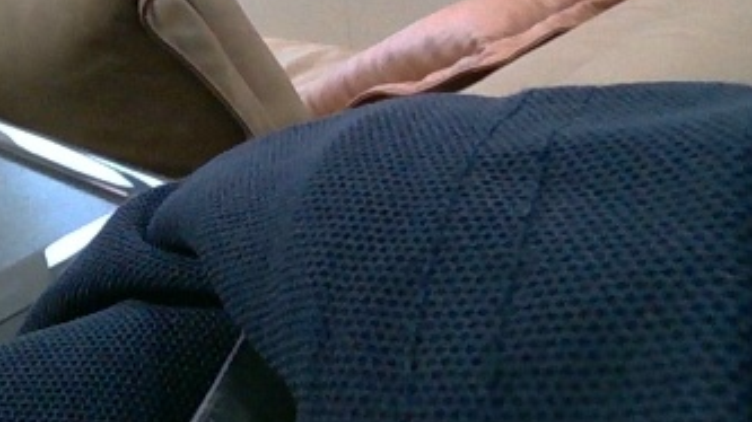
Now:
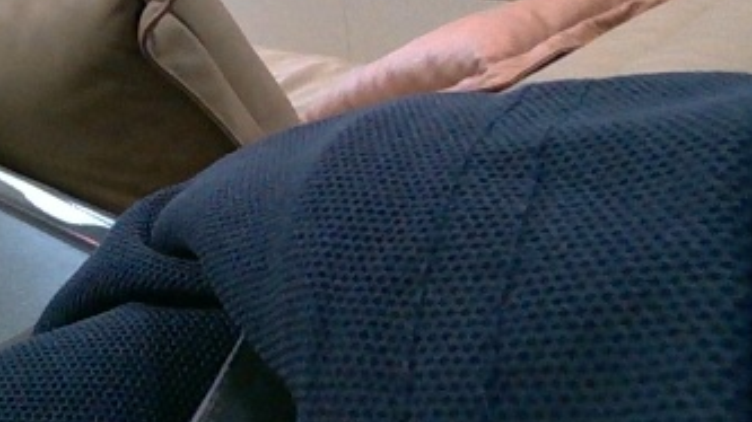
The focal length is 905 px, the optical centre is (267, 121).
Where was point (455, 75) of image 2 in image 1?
[452, 55]
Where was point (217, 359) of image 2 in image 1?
on the gripper
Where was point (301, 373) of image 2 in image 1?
on the gripper
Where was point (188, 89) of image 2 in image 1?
[188, 60]
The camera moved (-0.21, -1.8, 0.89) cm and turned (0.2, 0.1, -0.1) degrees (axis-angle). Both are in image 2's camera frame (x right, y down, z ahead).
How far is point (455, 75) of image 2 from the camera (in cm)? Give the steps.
Same point in image 1: (452, 55)
Lens distortion: small
With the camera's turn undone = (452, 55) rotated by (-0.2, -0.1, 0.1) degrees = (450, 59)
Disparity in y = 59 - 75 = -16 px
Pixels from centre = 59 - 121 = -62 px
Depth = (focal length · move down - pixels from centre · move ahead) / disparity = (905 · (-1.8) - (-62) · 0.89) / (-16) = (-1629 - (-55.18)) / (-16) = -1573.82 / (-16) = 98.4 cm
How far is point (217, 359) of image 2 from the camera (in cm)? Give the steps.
Same point in image 1: it moves with the camera, so can't triangulate
Depth ≈ 9.2 cm
